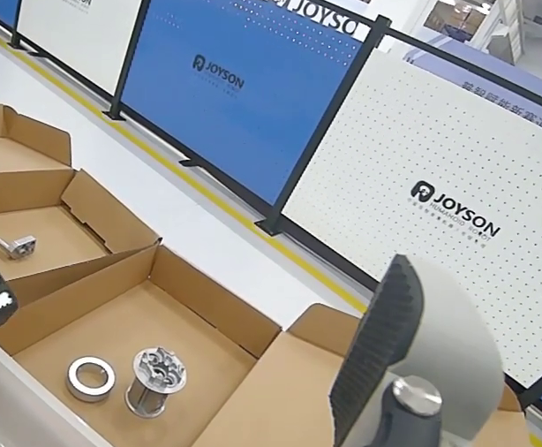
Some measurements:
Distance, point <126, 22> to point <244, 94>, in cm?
~93.0 centimeters
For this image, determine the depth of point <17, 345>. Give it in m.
~0.384 meters
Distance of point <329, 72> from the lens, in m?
~1.946 meters
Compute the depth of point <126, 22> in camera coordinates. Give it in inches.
~94.9 inches
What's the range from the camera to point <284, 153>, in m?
~2.083 meters
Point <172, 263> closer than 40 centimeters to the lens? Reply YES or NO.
NO
